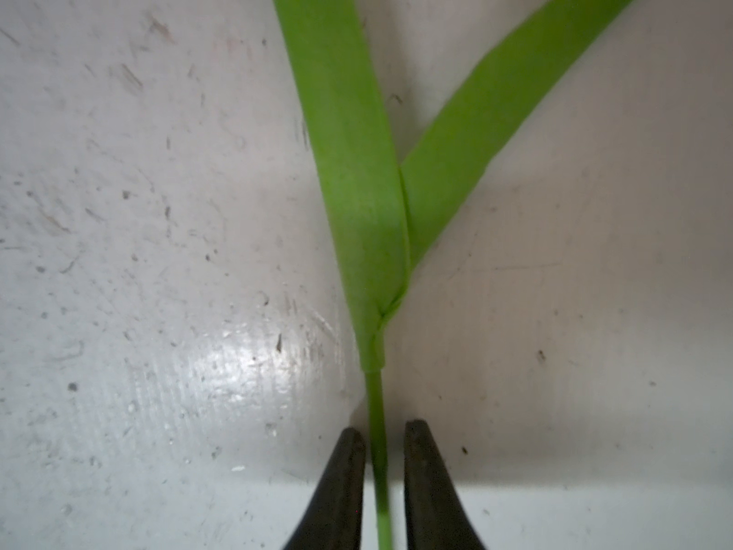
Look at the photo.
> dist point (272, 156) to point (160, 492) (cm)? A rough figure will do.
The distance from point (272, 156) to point (160, 492) is 11 cm.
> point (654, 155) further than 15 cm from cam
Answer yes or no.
no
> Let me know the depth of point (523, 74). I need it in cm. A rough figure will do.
The depth of point (523, 74) is 7 cm.
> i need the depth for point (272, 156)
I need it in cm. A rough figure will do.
The range from the camera to point (272, 156) is 8 cm.
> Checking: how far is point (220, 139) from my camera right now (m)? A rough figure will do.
The range from the camera to point (220, 139) is 0.08 m.
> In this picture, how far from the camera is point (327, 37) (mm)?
From the viewpoint of this photo, point (327, 37) is 68 mm away.
